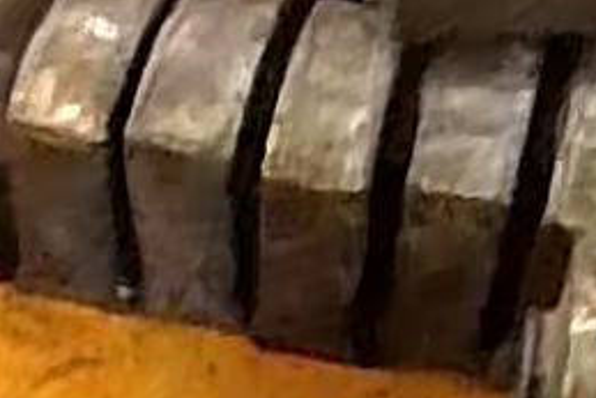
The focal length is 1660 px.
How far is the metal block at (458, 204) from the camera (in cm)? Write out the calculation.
Opposite edges: (489, 43), (431, 366)
Physical size ~ 19.5 cm
Apparent size = sqrt((489 - 431)**2 + (366 - 43)**2) = 328 px
Distance = focal length * physical size / apparent size = 1660 * 19.5 / 328 = 98.7 cm
